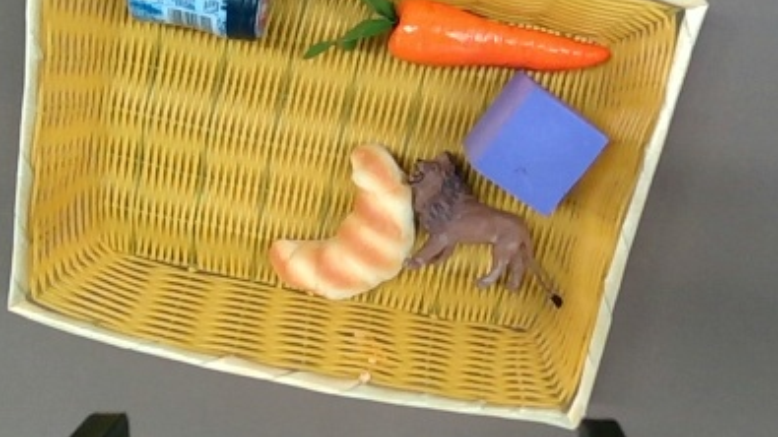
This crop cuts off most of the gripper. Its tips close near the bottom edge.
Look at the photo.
sideways and up-down gripper shift to the toy carrot ... right 26 millimeters and up 101 millimeters
sideways and up-down gripper shift to the yellow basket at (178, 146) ... left 148 millimeters and up 26 millimeters
sideways and up-down gripper shift to the purple block ... right 83 millimeters and up 33 millimeters
sideways alignment to the brown toy animal ... right 39 millimeters
gripper tip distance to the croissant ... 341 millimeters
the toy carrot z-depth ... 471 millimeters
